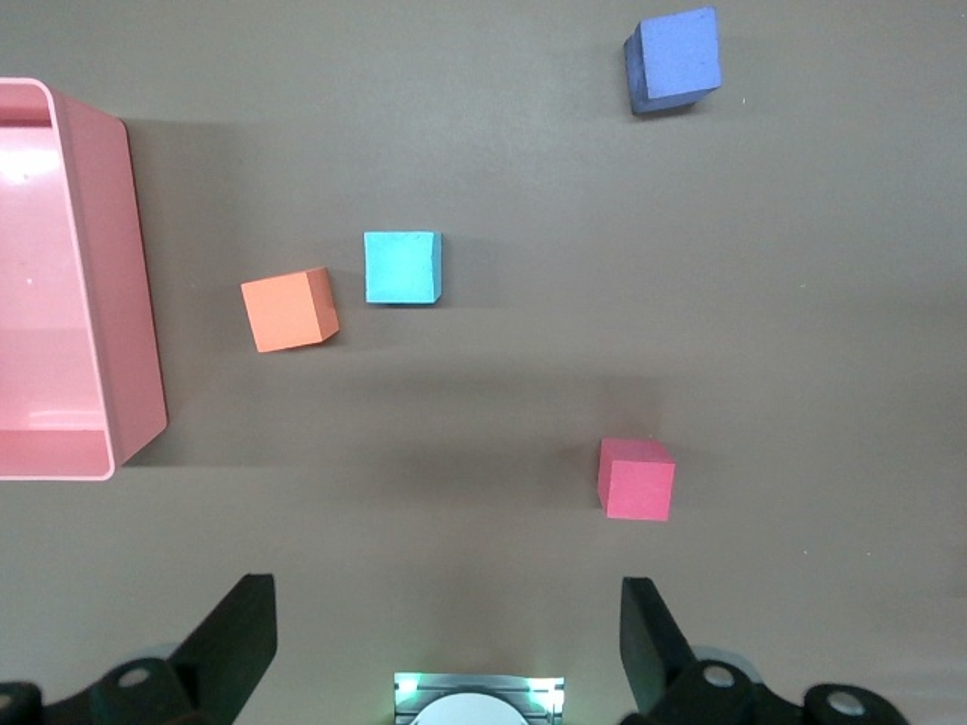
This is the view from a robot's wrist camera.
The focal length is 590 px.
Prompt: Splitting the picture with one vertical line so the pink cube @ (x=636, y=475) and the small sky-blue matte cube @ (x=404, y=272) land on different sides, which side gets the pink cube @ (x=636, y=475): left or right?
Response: Right

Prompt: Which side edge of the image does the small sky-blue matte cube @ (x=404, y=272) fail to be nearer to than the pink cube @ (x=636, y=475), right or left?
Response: Right

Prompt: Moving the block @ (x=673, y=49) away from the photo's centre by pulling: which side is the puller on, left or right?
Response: Right

